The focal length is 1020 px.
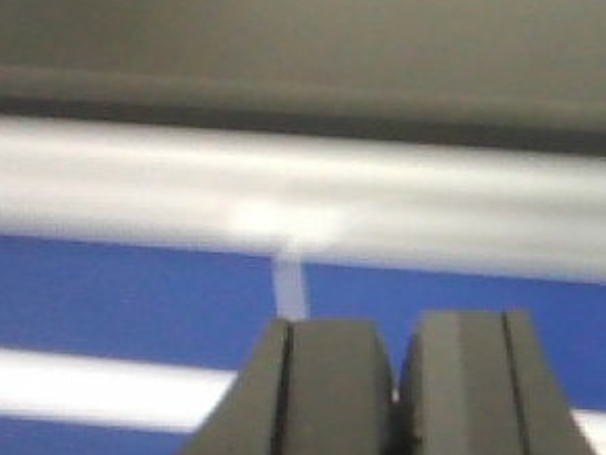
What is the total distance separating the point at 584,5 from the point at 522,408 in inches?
13.74

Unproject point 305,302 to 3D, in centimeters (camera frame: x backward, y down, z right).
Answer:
(-47.1, 3.4, 0.1)

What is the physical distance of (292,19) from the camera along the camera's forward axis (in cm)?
42.5

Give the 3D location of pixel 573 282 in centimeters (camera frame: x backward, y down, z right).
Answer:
(-42.6, 2.3, 11.4)

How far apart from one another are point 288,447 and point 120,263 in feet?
1.27

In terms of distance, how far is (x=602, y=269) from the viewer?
0.42 meters

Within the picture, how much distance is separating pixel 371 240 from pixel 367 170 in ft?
0.14

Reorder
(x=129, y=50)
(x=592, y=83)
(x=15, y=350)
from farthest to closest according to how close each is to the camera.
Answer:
(x=15, y=350) > (x=129, y=50) > (x=592, y=83)

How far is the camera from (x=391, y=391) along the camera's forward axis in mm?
110

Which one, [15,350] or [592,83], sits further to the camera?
[15,350]

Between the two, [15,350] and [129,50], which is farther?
[15,350]

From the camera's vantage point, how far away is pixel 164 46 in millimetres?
415

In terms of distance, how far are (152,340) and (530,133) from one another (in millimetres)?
232

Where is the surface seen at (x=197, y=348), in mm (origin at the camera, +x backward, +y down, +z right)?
(-514, 58, -51)

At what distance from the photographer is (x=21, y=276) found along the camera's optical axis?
0.50 meters

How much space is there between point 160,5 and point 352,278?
0.14m

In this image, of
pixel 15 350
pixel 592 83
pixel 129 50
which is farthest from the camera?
pixel 15 350

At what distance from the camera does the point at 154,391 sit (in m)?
0.54

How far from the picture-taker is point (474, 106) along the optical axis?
0.37m

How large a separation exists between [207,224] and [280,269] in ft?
0.13

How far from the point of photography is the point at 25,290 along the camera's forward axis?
0.51 meters

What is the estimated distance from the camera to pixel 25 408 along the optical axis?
1.881 feet
